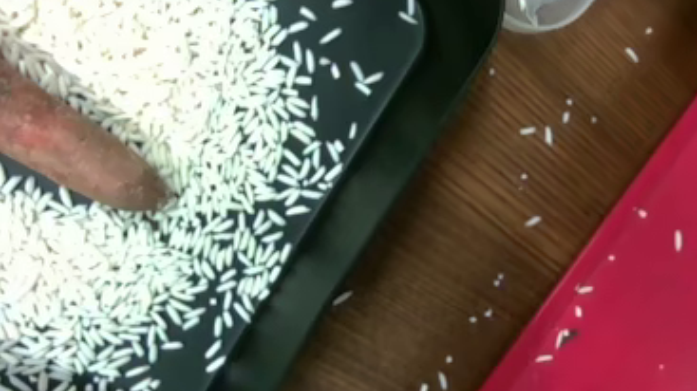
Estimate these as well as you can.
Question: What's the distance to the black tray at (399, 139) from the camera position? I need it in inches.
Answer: 7.0 inches

